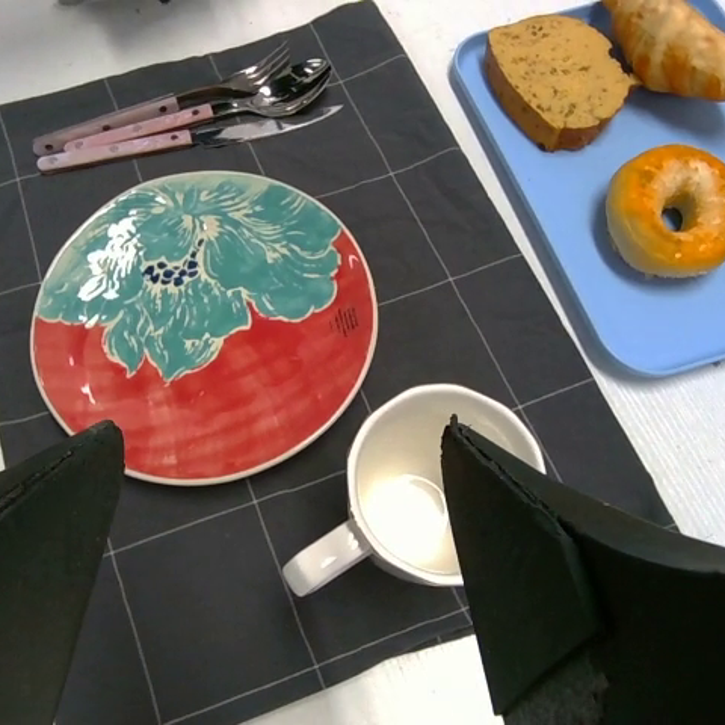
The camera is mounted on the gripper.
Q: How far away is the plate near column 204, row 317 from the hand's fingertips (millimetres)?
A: 253 millimetres
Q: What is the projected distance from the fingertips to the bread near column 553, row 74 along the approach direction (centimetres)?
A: 36.4 centimetres
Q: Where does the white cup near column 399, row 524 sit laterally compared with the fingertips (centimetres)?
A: Right: 5.8 centimetres
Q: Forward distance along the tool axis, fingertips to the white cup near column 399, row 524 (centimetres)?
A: 6.2 centimetres
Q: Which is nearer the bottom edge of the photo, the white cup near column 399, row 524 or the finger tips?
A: The white cup near column 399, row 524
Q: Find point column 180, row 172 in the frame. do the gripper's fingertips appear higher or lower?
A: Lower
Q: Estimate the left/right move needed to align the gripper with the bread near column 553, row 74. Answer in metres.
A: Right: 0.186 metres
